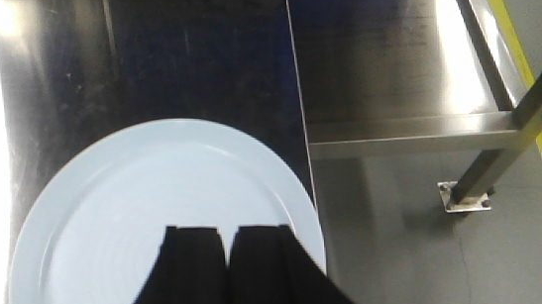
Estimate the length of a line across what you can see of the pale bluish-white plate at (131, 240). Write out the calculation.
Real span ~ 18.3 cm
Opposite edges: (9, 297), (290, 168)
Apparent span = sqrt((290 - 9)**2 + (297 - 168)**2) = 309 px
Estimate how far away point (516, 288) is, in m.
1.069
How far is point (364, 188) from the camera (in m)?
1.232
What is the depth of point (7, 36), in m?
0.423
